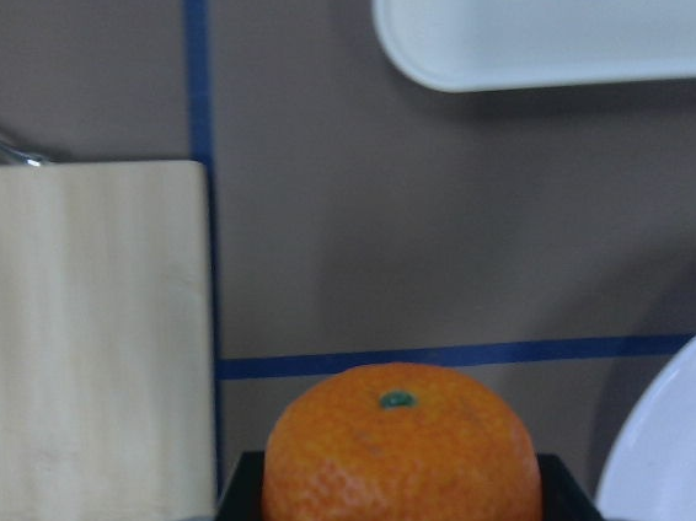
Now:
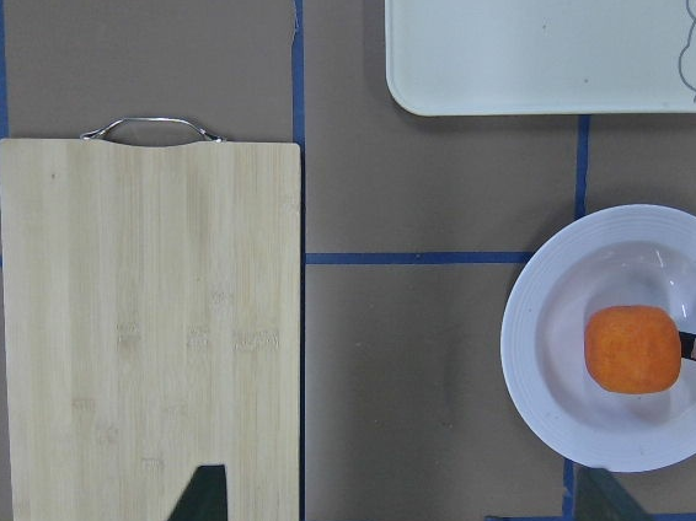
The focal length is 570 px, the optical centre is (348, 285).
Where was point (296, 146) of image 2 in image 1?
[193, 166]
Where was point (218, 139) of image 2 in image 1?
[31, 161]
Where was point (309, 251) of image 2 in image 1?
[228, 356]
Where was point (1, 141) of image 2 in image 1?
out of view
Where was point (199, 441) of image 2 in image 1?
out of view
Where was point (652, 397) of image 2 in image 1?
out of view
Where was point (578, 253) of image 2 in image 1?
out of view
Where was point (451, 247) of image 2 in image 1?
[497, 338]
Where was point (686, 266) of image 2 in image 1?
out of view
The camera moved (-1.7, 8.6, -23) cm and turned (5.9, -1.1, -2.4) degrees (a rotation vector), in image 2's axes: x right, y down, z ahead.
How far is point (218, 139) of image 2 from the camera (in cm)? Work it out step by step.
Match in image 1: (31, 161)
Lens distortion: small
With the camera's turn undone = (31, 161) rotated by (-5.9, 1.1, 2.4) degrees = (55, 210)
Parallax in x = 55 - 218 = -163 px
Pixels from centre = 55 - 348 = -293 px
Depth = (focal length * move right - pixels from centre * move ahead) / parallax = (570 * (-1.7) - (-293) * (-23)) / (-163) = (-969 - 6739) / (-163) = -7708 / (-163) = 47.3 cm
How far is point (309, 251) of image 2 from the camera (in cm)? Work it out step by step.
Match in image 1: (228, 356)
Lens distortion: small
With the camera's turn undone = (228, 356) rotated by (-5.9, 1.1, 2.4) degrees = (233, 411)
Parallax in y = 411 - 251 = 160 px
Pixels from centre = 411 - 285 = 126 px
Depth = (focal length * move down - pixels from centre * move ahead) / parallax = (570 * 8.6 - 126 * (-23)) / 160 = (4902 - (-2898)) / 160 = 7800 / 160 = 48.8 cm
